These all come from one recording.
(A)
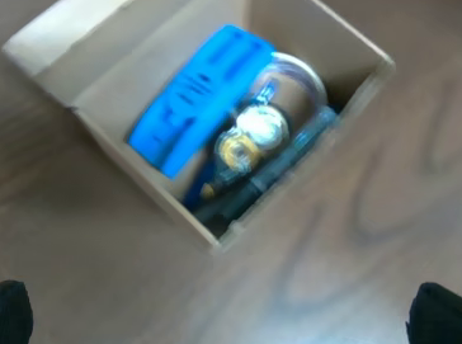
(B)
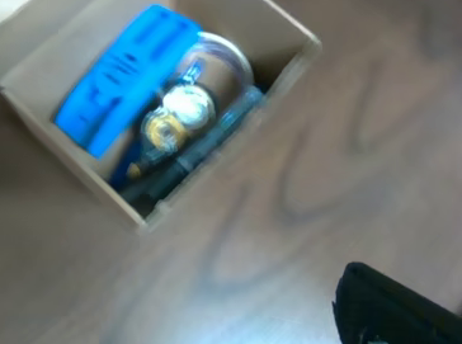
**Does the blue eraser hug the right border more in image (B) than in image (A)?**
no

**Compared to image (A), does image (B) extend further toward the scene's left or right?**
right

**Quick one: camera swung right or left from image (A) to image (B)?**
right

